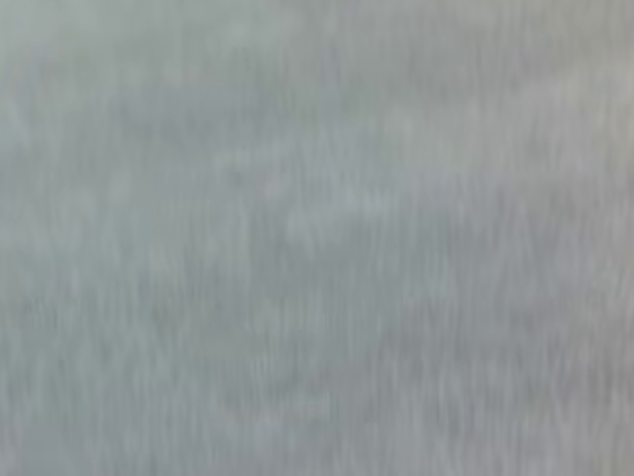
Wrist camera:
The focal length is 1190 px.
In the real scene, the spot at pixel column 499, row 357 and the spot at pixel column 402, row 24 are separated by 198 millimetres, point to point.
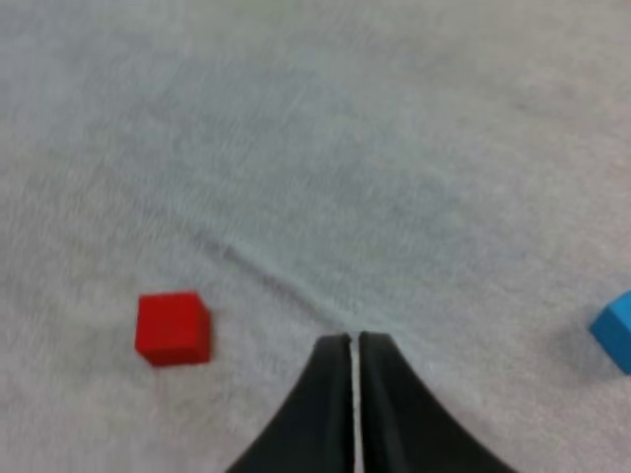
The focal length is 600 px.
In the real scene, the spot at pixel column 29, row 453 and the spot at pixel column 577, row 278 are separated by 386 millimetres, point to point.
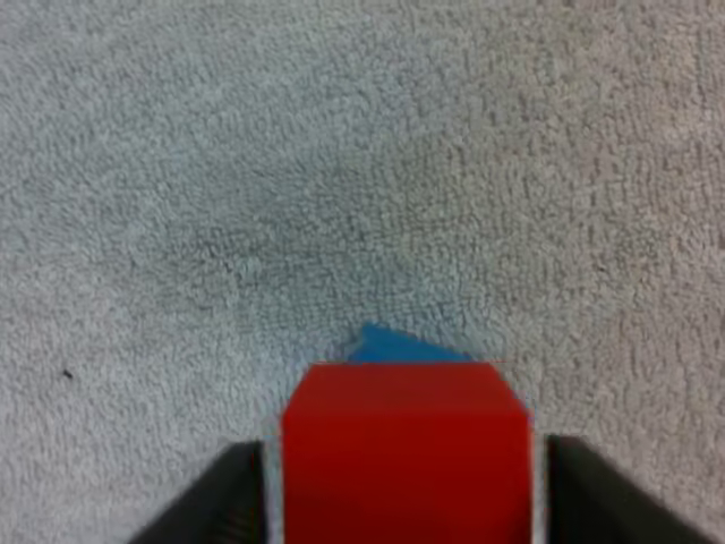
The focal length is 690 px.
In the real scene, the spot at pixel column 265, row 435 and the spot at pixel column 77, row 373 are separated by 49 millimetres, point to point.
